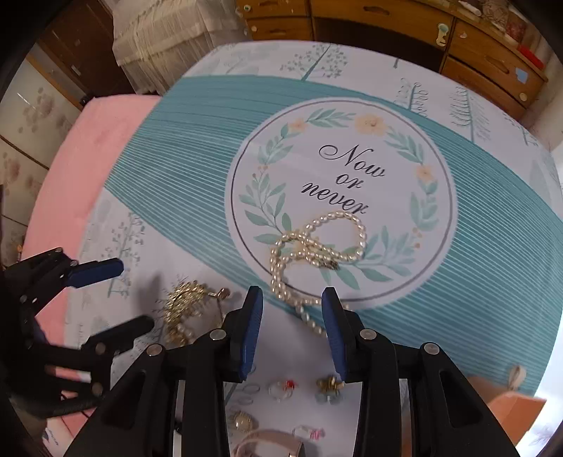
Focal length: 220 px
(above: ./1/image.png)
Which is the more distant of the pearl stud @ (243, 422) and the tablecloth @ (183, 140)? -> The tablecloth is farther.
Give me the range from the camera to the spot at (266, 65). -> 22.9 cm or so.
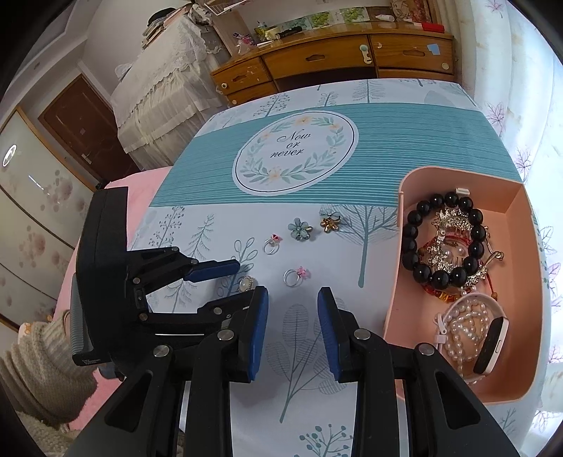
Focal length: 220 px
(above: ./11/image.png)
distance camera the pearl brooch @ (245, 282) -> Around 21.9 cm.
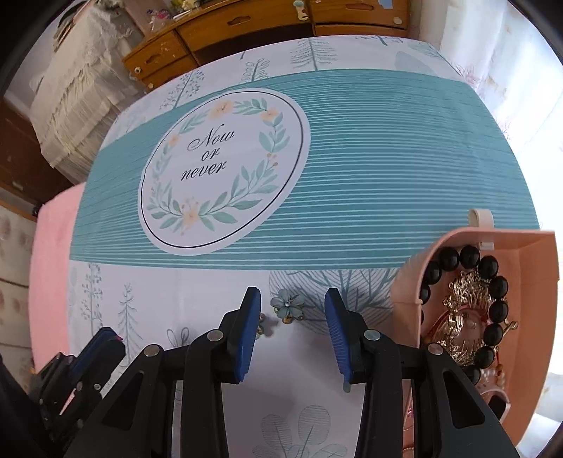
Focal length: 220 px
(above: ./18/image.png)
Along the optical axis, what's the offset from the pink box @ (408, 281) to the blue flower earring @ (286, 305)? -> by 4.0 cm
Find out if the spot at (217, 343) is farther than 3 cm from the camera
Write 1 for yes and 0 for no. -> 1
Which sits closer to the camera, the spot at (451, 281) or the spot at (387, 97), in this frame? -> The spot at (451, 281) is in front.
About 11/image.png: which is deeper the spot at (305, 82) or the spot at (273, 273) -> The spot at (305, 82).
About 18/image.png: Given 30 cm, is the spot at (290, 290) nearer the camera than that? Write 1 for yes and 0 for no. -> 1
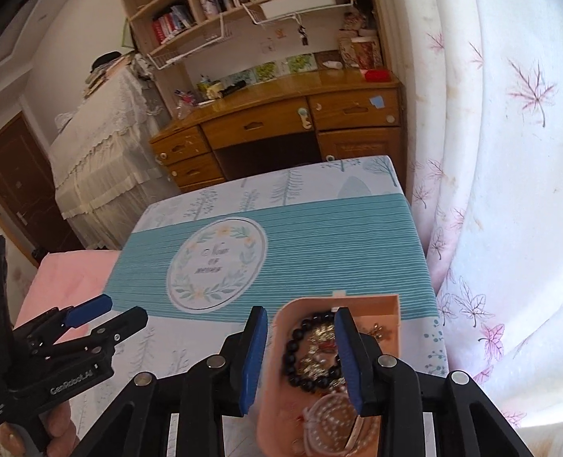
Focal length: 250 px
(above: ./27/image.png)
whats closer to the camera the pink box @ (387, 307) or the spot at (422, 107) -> Pretty sure it's the pink box @ (387, 307).
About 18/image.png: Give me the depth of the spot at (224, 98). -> Looks like 21.8 cm.
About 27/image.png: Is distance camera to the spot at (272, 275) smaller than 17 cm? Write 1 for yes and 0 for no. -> 0
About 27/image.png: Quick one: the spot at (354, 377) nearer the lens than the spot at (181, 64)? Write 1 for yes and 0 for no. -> 1
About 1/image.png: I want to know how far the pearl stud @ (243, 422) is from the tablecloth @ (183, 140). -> It's about 30.1 cm.
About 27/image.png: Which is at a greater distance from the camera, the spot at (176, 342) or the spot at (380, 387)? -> That's the spot at (176, 342).
